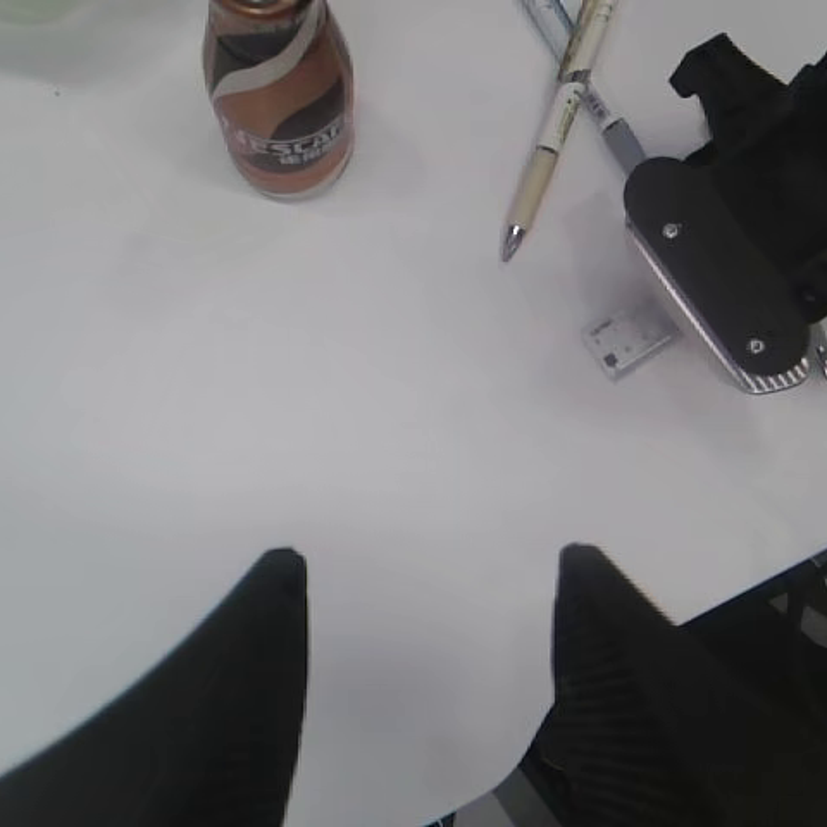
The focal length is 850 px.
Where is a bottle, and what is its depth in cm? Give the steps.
Position in the image: (279, 73)
Edges: (212, 99), (352, 99)
Apparent size = 352 - 212 = 140 px
Real size ≈ 5.3 cm
Distance = focal length × real size / apparent size = 850 × 5.3 / 140 = 32.2 cm
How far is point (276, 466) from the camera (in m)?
0.38
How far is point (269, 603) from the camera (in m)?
0.10
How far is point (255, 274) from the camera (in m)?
0.40
